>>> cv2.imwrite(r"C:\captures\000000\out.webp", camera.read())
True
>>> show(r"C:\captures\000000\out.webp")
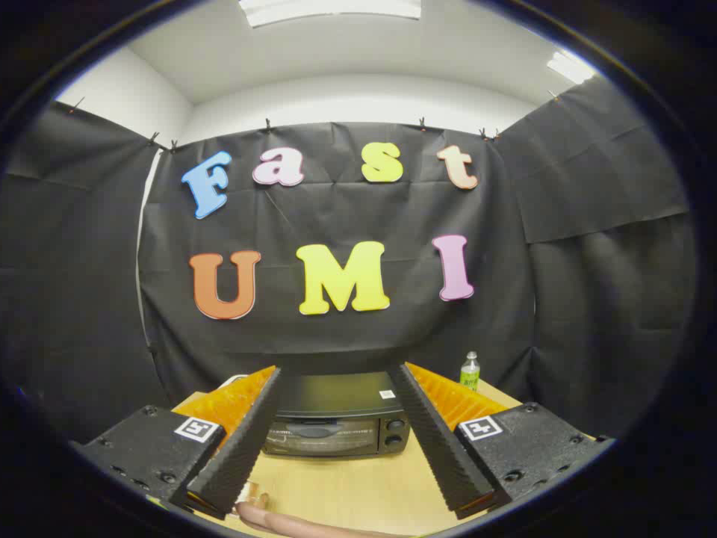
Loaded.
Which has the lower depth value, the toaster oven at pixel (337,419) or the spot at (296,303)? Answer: toaster oven at pixel (337,419)
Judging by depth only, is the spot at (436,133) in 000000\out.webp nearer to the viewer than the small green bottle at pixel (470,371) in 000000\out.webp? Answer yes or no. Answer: No
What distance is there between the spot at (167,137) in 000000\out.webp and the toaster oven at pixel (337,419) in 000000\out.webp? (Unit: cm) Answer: 192.3
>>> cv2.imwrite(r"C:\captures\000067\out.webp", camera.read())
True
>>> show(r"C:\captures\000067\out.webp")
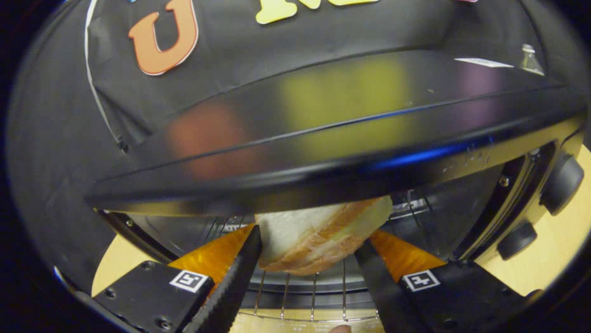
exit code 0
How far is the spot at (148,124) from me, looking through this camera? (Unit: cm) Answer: 54.8
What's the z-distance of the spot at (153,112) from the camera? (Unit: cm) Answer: 53.0
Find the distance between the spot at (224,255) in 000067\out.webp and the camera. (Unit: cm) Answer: 10.4
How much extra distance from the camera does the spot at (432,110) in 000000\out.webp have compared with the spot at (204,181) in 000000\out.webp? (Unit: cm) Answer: 25.6
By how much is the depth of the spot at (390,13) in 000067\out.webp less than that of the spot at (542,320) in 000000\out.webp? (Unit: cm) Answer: 53.0
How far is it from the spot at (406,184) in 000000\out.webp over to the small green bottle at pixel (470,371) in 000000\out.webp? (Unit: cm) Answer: 91.7
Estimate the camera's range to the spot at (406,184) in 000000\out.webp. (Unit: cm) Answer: 104.2
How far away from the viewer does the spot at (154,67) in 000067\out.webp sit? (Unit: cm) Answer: 45.8
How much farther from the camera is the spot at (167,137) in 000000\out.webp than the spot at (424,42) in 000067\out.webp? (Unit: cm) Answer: 59.1
